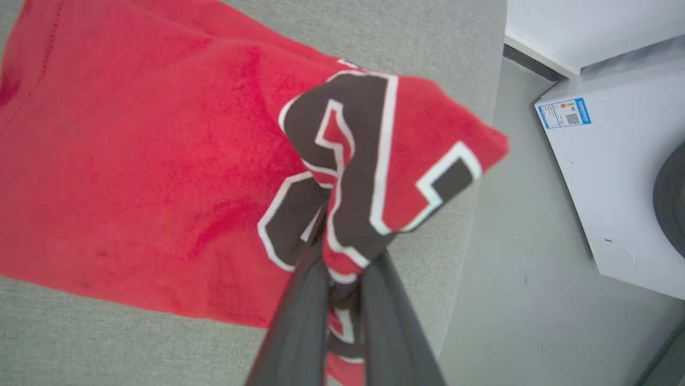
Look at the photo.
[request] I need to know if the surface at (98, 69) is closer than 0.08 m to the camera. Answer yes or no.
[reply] no
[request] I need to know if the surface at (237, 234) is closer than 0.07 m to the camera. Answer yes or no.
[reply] no
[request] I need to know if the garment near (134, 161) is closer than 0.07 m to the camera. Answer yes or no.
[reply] no
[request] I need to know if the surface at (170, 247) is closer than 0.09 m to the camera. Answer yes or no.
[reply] no
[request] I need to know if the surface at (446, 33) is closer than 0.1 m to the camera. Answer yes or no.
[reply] no
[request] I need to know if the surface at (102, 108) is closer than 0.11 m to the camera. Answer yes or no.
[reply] no
